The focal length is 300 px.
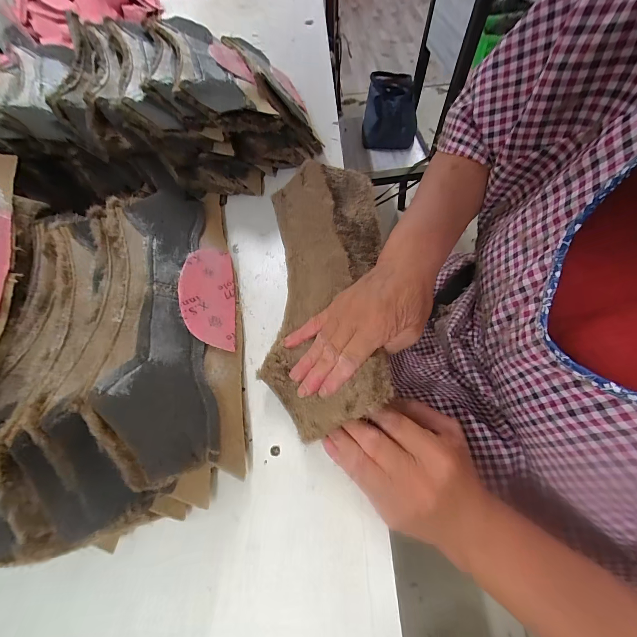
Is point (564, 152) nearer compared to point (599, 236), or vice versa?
point (599, 236)

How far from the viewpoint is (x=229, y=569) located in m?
0.220

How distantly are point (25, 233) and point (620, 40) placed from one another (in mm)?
515

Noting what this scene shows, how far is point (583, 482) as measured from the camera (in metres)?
0.221

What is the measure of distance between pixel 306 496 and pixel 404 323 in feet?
0.529

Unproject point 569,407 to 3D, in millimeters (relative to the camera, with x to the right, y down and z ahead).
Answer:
(180, 64, 212)

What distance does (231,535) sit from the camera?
0.761 ft

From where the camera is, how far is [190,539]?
0.765ft

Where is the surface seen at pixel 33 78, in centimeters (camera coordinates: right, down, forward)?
(-41.8, -35.2, 44.5)

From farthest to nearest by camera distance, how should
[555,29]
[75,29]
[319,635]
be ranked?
[75,29] > [555,29] > [319,635]

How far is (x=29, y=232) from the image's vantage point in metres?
0.317

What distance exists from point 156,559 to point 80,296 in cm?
23.1

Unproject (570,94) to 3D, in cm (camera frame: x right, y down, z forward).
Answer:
(18.6, -16.5, 21.9)

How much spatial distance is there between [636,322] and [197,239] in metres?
0.410

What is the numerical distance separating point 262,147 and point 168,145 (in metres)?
0.122

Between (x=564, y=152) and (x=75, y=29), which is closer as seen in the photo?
(x=564, y=152)

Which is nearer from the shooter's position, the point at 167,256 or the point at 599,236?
the point at 599,236

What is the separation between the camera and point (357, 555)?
21.6 cm

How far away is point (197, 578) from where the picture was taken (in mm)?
219

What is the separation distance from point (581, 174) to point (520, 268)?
0.075m

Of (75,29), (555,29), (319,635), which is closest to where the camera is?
(319,635)

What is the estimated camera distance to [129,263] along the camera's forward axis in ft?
0.967

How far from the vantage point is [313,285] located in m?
0.327
